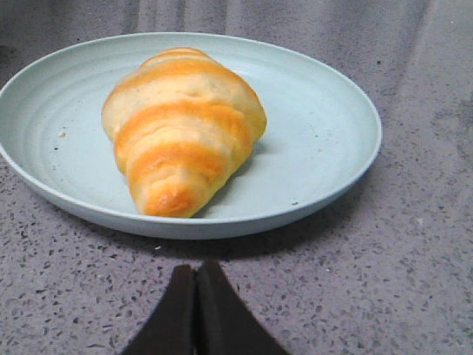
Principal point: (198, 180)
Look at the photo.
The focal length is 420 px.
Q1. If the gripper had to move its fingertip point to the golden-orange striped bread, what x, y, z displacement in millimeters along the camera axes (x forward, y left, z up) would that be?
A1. [77, 10, 55]

